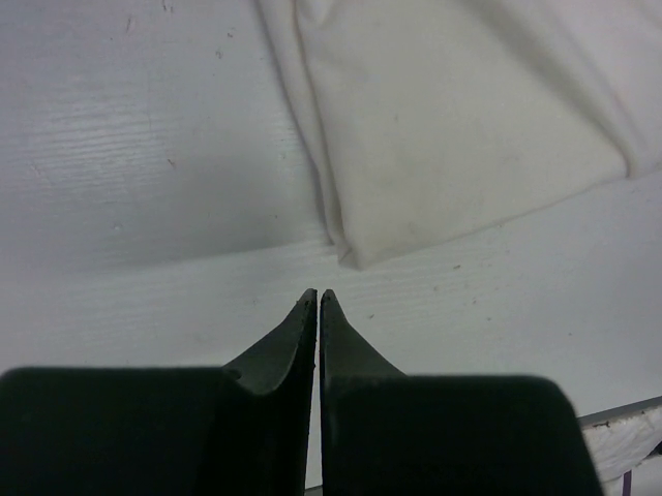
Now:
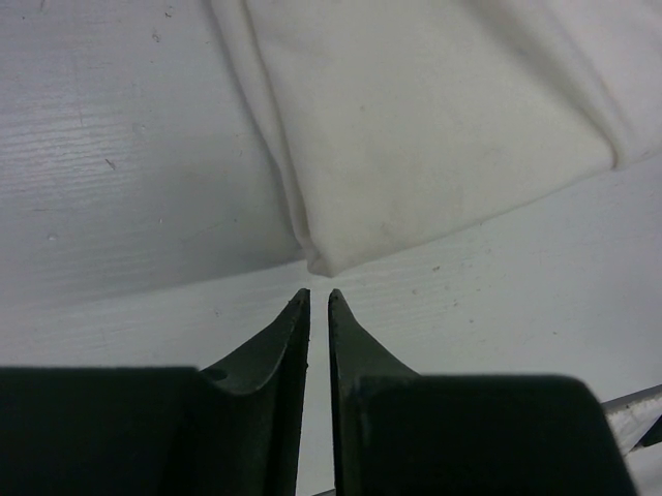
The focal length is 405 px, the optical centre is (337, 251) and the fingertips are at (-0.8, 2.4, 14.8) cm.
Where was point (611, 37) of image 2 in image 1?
[627, 57]
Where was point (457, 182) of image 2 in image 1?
[478, 186]
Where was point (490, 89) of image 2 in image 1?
[512, 103]
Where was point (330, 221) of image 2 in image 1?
[364, 219]
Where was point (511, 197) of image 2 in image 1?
[530, 202]
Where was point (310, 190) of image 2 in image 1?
[347, 191]
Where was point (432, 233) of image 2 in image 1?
[456, 232]
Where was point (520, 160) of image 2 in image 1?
[539, 168]
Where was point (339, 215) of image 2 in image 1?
[372, 214]
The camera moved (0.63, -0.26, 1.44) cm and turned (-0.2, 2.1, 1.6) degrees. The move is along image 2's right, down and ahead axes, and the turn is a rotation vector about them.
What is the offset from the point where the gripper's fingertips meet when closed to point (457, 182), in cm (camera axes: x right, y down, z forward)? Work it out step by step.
In image 1: (478, 186)
Lens distortion: small
With the camera's turn undone = (478, 186) rotated by (0.2, -2.1, -1.6) degrees = (460, 182)
Shift in x = 460 − 457 = 3 px, too small to triangulate
Depth by eye ≈ 14.5 cm
Right of the camera = (x − centre x) × depth / focal length = (457 − 337) × 14.5 / 405 = 4.3 cm
Down from the camera = (y − centre y) × depth / focal length = (182 − 251) × 14.5 / 405 = -2.5 cm
Offset = (right, down, depth) − fingertips = (4.3, -2.5, 14.5) − (-0.8, 2.4, 14.8) = (5.1, -4.9, -0.3) cm
Is that point where the fingertips would close? no
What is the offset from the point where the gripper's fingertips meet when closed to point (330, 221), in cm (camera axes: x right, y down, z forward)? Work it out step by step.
In image 1: (364, 219)
Lens distortion: small
With the camera's turn undone = (364, 219) rotated by (0.2, -2.1, -1.6) degrees = (348, 217)
Shift in x = 348 − 330 = 18 px
Pixels from centre = 348 − 337 = 11 px
Depth = (focal length × move right − pixels from centre × move ahead) / shift = (405 × 0.63 − 11 × 1.44) / 18 = (255.15 − 15.84) / 18 = 239.31 / 18 = 13.3 cm
Right of the camera = (x − centre x) × depth / focal length = (330 − 337) × 13.3 / 405 = -0.2 cm
Down from the camera = (y − centre y) × depth / focal length = (221 − 251) × 13.3 / 405 = -1.0 cm
Offset = (right, down, depth) − fingertips = (-0.2, -1.0, 13.3) − (-0.8, 2.4, 14.8) = (0.6, -3.4, -1.5) cm
Is that point where the fingertips would close? no
